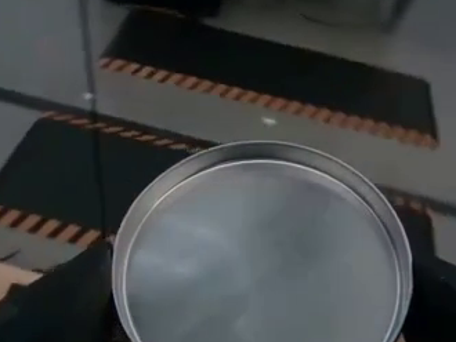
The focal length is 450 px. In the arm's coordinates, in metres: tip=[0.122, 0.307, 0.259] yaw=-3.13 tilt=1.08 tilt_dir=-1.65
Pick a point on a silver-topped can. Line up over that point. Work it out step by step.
Silver-topped can: at (260, 279)
Going straight down, the gripper lands at: (264, 271)
Gap right in the image ~ -0.002 m
Gap up in the image ~ -0.006 m
Image right, in the arm's axes = (cos(yaw), sin(yaw)) = (cos(-3.13), sin(-3.13)) = (-1.000, -0.012)
Image up, in the arm's axes = (-sin(yaw), cos(yaw)) = (0.012, -1.000)
Move = gap right * image right + gap up * image up = -0.002 * (-1.000, -0.012) + (-0.006) * (0.012, -1.000) = (0.002, 0.006) m
Target = tip + move = (0.122, 0.307) + (0.002, 0.006) = (0.124, 0.313) m
Distance to move = sqrt(0.002**2 + 0.006**2) = 0.006 m
Lined up before moving (within 0.02 m)? 0.006 < 0.02, so yes
